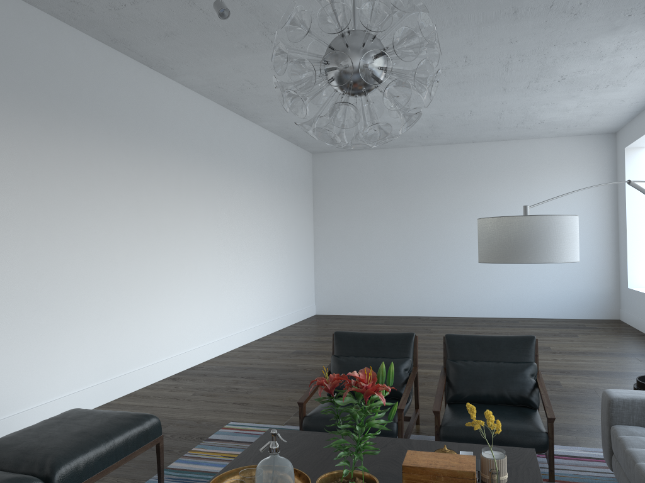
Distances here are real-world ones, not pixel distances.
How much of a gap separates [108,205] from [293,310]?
5264 mm

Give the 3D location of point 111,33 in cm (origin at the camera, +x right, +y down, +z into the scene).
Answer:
(-182, -179, 480)

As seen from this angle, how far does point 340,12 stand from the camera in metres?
1.59

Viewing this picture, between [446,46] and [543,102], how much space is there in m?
2.80

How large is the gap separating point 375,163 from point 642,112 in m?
4.55

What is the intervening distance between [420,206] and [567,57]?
5115mm

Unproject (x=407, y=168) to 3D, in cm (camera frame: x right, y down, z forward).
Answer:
(163, -139, 1065)

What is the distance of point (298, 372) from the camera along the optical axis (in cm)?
602

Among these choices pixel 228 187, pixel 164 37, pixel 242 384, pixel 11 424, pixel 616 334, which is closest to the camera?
pixel 11 424

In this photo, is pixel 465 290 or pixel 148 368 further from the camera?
pixel 465 290

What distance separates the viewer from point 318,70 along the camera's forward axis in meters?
1.68

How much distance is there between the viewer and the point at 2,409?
12.8ft

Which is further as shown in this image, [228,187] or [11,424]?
[228,187]

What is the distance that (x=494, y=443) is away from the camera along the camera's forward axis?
3144 mm

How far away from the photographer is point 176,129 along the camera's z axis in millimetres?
6199

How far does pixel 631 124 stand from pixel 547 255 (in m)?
7.66

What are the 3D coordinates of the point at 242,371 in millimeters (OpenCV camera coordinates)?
(-881, 1427, 6130)

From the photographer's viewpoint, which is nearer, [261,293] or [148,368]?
[148,368]

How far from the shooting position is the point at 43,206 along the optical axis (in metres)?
4.31

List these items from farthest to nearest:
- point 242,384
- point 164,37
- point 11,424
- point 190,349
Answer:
point 190,349 > point 242,384 > point 164,37 > point 11,424

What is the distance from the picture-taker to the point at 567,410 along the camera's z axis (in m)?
4.49

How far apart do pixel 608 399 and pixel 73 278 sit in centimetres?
396

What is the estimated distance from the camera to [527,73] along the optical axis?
6.15 meters
